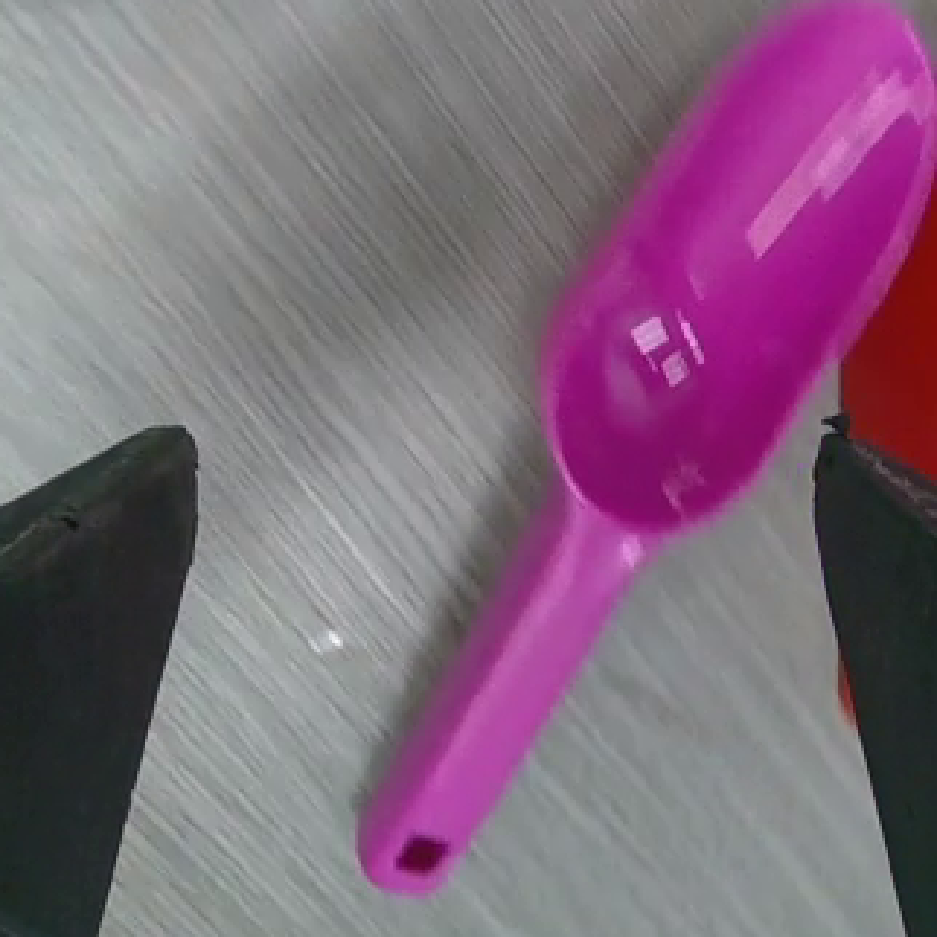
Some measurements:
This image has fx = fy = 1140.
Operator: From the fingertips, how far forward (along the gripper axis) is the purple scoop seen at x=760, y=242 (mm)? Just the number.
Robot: 94
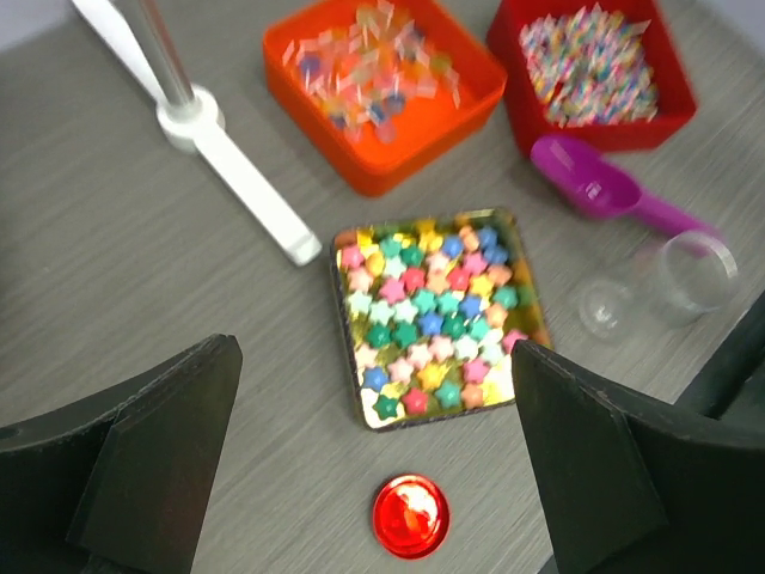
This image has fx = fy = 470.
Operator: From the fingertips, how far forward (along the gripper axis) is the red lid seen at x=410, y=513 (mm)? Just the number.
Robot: 24
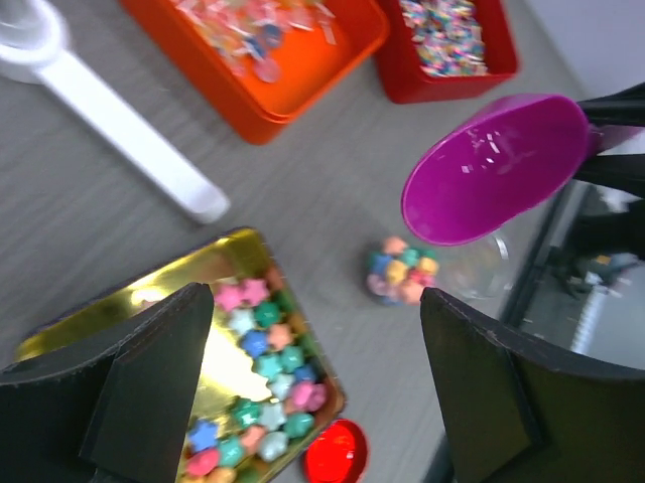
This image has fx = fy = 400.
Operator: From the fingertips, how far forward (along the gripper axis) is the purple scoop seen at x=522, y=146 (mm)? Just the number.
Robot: 86
